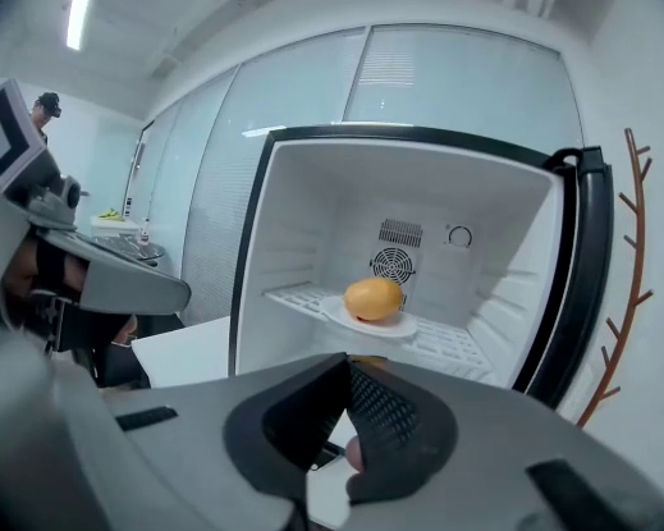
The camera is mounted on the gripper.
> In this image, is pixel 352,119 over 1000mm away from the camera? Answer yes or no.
No
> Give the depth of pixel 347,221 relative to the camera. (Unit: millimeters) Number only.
427
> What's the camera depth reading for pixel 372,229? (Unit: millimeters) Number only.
405
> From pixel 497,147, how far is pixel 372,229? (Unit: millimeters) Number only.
280
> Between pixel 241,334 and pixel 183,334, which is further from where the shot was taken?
pixel 183,334
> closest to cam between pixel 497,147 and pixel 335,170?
pixel 497,147
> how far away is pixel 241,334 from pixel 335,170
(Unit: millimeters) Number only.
309
